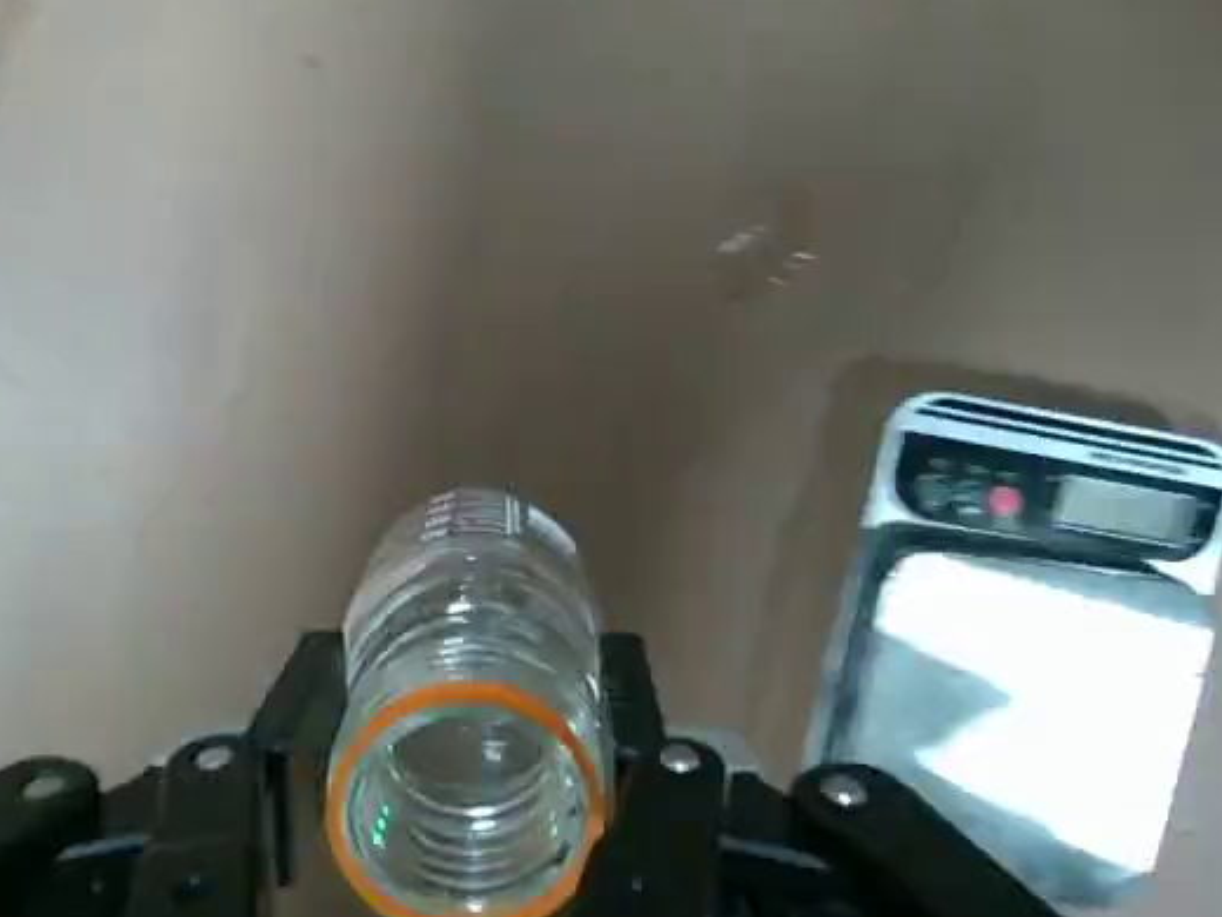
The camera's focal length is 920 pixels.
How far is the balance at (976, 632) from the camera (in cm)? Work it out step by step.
Physical size ≈ 14.5 cm
Edge pixels: (843, 599), (1199, 688)
Apparent size = √((1199 − 843)² + (688 − 599)²) = 367 px
Depth = focal length × physical size / apparent size = 920 × 14.5 / 367 = 36.3 cm
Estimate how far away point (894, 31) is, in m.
0.349
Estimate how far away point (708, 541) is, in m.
0.372
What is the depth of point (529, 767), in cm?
12.5
